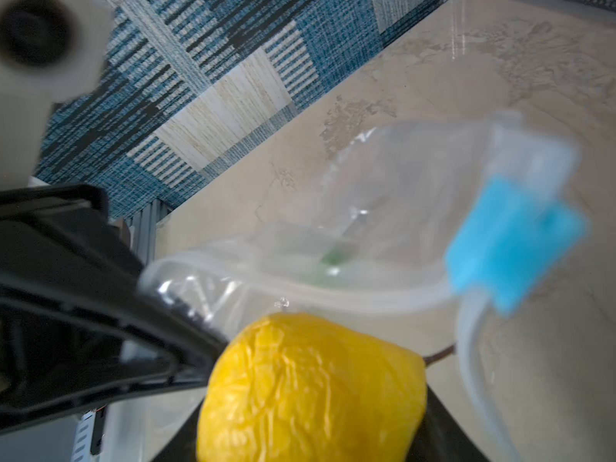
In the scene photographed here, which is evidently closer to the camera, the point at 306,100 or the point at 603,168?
the point at 603,168

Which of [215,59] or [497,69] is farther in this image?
[215,59]

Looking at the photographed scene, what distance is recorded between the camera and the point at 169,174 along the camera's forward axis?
568 millimetres

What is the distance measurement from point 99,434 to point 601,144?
644 millimetres

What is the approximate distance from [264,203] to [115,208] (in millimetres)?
386

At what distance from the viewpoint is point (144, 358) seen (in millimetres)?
96

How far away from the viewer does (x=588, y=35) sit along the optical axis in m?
0.282

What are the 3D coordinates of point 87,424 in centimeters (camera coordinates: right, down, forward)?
(-30.0, 24.8, 37.2)

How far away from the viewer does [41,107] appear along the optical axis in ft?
0.313

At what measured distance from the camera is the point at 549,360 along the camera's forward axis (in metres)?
0.185

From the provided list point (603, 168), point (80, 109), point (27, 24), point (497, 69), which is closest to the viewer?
point (27, 24)

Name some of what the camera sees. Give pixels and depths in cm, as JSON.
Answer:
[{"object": "fruit", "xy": [314, 387], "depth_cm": 5.8}]

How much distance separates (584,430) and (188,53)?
61.1cm

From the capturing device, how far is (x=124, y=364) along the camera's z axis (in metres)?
0.098

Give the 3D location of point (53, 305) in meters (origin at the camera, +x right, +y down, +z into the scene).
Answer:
(-0.076, 0.021, 0.081)

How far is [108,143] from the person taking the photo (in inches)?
19.46

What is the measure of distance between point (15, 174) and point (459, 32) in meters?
0.517

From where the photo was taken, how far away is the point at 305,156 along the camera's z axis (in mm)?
422
